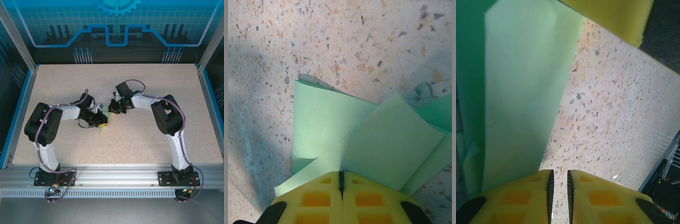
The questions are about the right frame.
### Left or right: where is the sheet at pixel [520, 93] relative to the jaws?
Looks like left.

